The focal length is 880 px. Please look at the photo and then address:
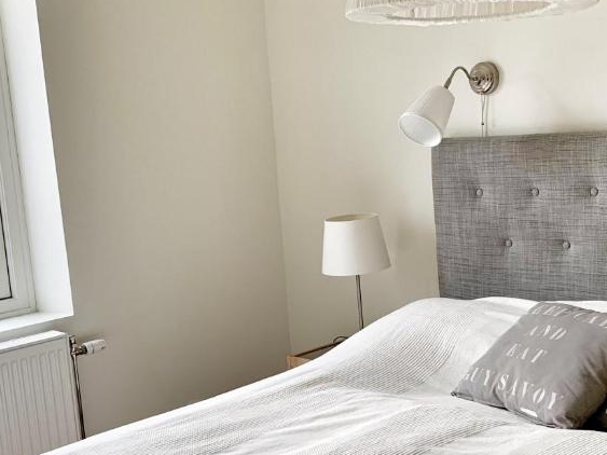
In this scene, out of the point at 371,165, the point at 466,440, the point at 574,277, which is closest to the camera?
the point at 466,440

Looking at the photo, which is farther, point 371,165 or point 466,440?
point 371,165

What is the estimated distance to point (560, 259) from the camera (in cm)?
273

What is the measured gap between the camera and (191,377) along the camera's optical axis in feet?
11.2

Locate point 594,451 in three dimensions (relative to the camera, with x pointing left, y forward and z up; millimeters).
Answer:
(-608, 1852, -468)

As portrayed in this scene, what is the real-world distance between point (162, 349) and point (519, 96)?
61.8 inches

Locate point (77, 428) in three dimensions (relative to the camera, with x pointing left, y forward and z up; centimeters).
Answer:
(79, 305, -70)

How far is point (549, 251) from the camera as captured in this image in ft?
9.02

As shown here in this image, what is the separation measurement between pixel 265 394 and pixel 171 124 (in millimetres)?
1313

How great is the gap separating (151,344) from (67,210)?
24.0 inches

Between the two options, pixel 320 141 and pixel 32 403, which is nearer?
pixel 32 403

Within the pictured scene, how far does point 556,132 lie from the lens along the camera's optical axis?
278cm

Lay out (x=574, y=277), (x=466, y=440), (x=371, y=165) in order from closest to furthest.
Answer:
(x=466, y=440) → (x=574, y=277) → (x=371, y=165)

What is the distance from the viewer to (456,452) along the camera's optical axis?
75.5 inches

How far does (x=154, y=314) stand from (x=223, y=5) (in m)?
1.22

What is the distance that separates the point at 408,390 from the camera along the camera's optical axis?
2435 millimetres

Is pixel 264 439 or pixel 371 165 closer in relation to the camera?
pixel 264 439

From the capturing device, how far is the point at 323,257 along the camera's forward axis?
3140mm

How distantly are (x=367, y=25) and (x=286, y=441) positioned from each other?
1.73m

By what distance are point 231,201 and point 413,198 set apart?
2.46 feet

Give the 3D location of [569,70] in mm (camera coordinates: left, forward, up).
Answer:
(-812, 2739, 478)

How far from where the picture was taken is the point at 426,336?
2603 millimetres

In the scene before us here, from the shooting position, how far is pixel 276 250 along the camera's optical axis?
3.68m
